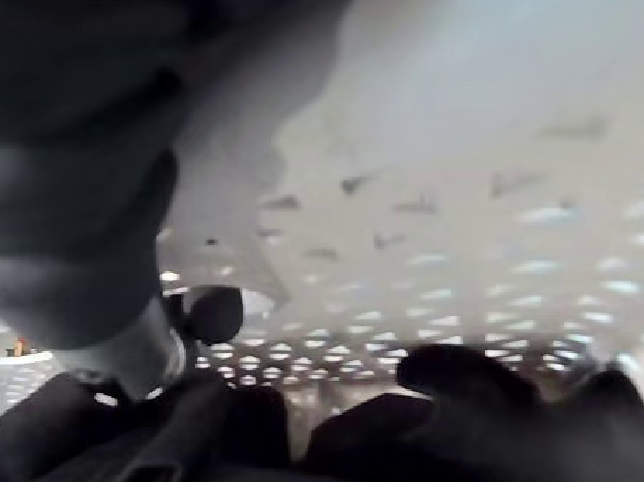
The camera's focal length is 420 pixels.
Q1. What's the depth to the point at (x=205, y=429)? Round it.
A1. Roughly 10 cm

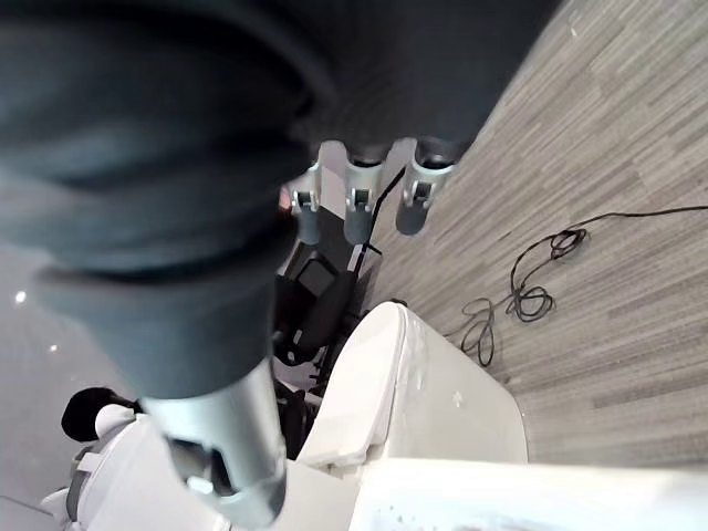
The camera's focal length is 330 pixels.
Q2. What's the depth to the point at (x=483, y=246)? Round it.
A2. Roughly 134 cm

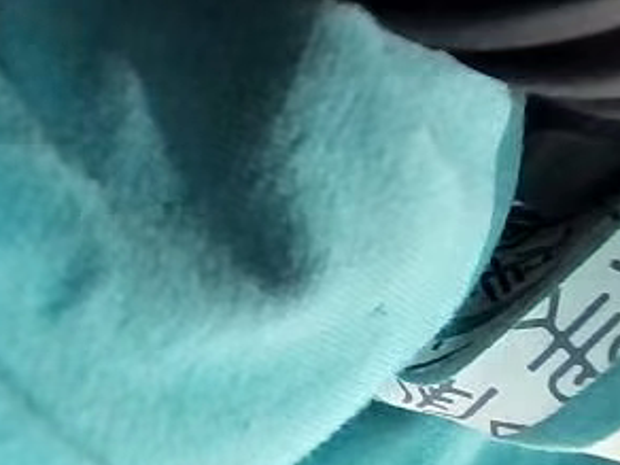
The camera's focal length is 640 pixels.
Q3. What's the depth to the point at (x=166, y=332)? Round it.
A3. Roughly 6 cm

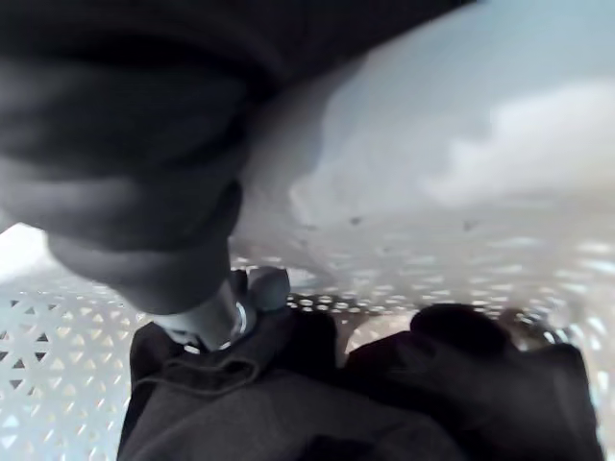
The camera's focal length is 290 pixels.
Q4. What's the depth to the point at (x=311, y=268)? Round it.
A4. Roughly 11 cm

